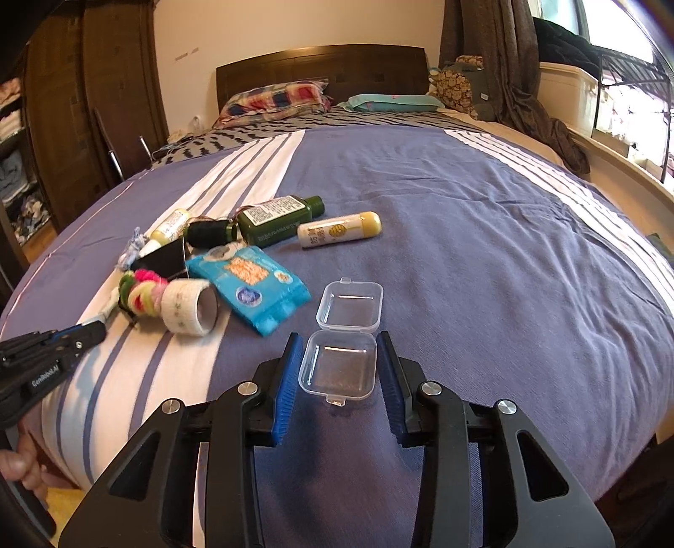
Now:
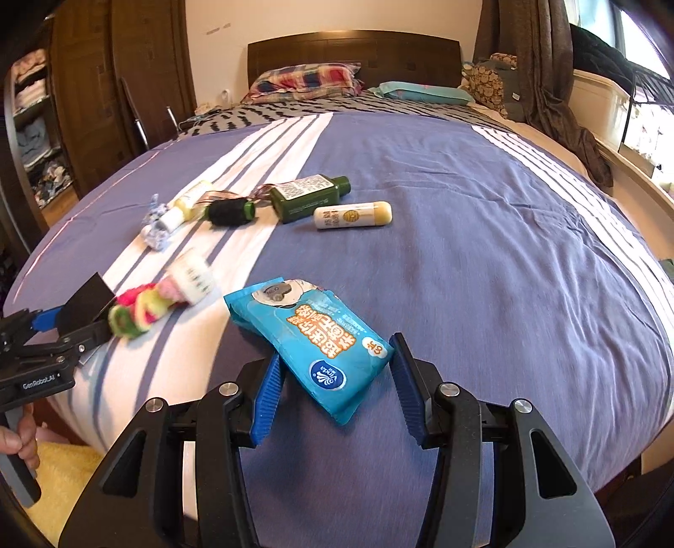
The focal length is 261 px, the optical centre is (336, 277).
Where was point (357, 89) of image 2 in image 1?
[326, 105]
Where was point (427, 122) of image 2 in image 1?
[400, 130]
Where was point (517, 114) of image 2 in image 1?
[487, 113]
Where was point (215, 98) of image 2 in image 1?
[187, 125]
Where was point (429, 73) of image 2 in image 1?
[396, 83]
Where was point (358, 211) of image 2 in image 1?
[345, 224]
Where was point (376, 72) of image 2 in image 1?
[344, 87]
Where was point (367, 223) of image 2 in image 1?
[356, 236]
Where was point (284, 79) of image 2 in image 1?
[254, 100]
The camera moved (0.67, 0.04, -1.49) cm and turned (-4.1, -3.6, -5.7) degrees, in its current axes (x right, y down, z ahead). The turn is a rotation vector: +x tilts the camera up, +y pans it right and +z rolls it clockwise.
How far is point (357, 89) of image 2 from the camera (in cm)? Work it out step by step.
Match in image 1: (326, 105)
Lens distortion: too large to triangulate
Depth by eye ≈ 115.2 cm
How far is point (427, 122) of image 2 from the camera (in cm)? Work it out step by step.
Match in image 1: (400, 130)
Lens distortion: too large to triangulate
Depth by eye ≈ 61.9 cm
